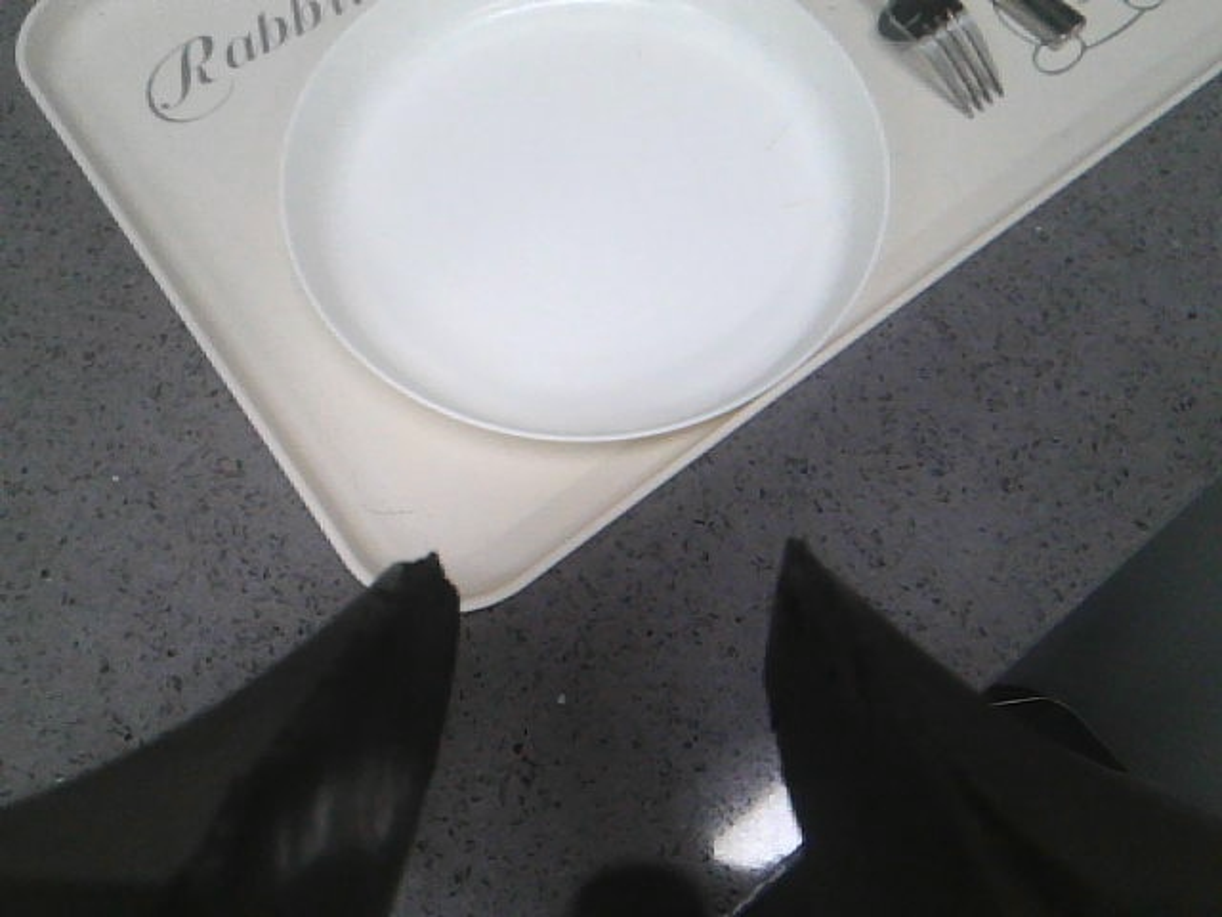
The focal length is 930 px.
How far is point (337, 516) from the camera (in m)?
0.266
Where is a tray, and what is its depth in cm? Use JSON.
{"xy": [167, 96], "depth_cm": 32.7}
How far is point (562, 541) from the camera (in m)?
0.265
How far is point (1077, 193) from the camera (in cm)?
31.3
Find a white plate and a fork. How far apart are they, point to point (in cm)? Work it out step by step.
White plate: pixel (579, 218), depth ≈ 30.5 cm
Fork: pixel (965, 67), depth ≈ 32.9 cm
Gap in the image plane ≈ 14.6 cm
Depth gap = 32.9 - 30.5 = 2.4 cm
Total distance = sqrt(gap in the image plane^2 + depth gap^2) = sqrt(14.6^2 + 2.4^2) = 14.8 cm
